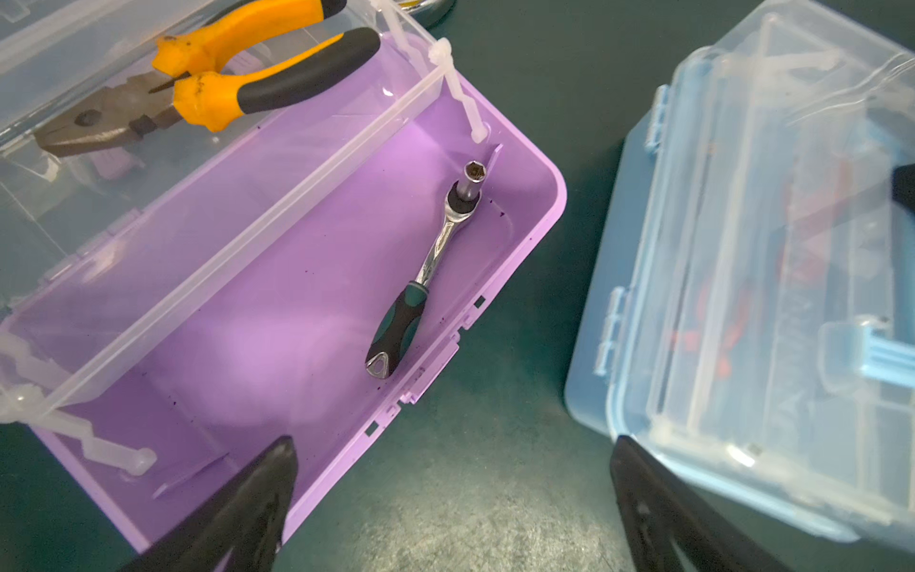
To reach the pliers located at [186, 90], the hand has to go left.
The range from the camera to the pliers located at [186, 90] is 6.0 inches.
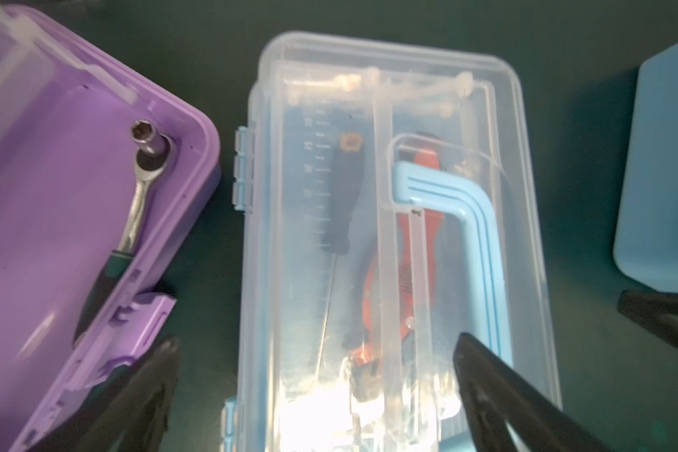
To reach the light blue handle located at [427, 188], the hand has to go right.
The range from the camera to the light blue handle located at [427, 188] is 5.6 inches.
